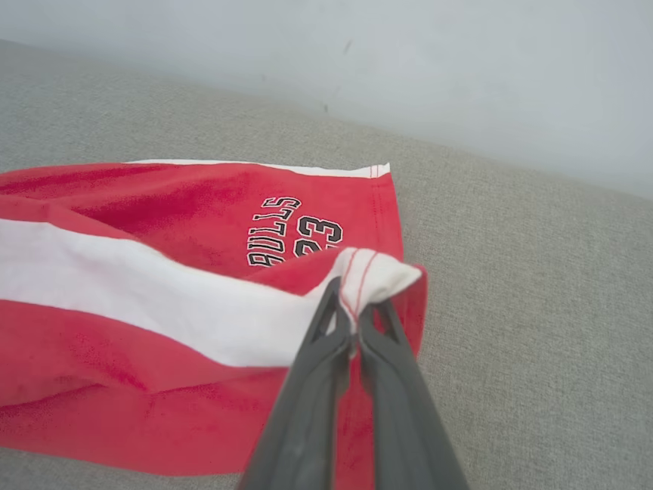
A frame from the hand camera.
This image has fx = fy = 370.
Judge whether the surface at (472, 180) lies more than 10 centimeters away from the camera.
yes
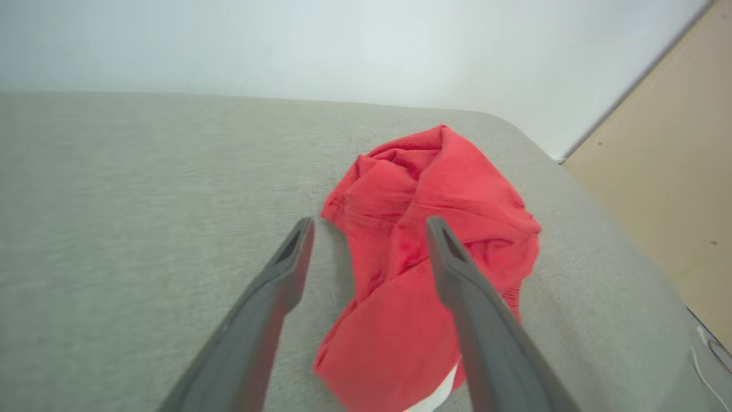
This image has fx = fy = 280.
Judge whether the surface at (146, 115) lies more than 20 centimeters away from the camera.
yes
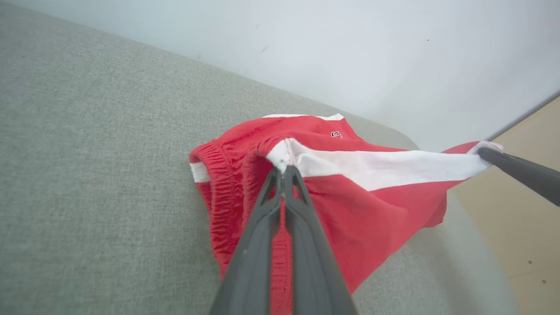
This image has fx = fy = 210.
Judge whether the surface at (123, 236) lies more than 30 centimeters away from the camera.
no
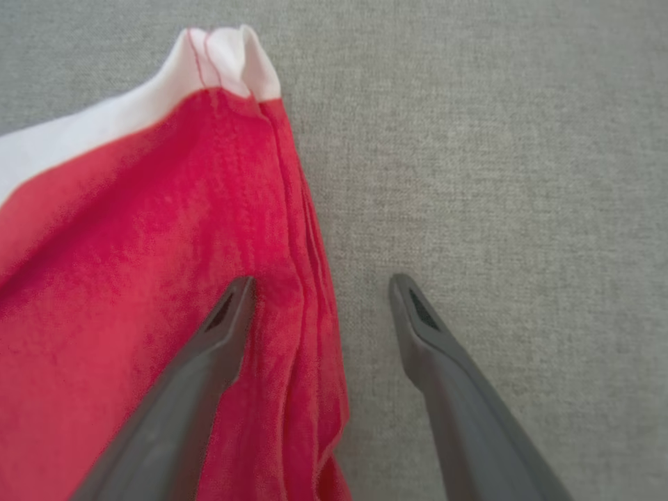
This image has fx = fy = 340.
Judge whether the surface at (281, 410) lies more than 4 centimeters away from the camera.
yes
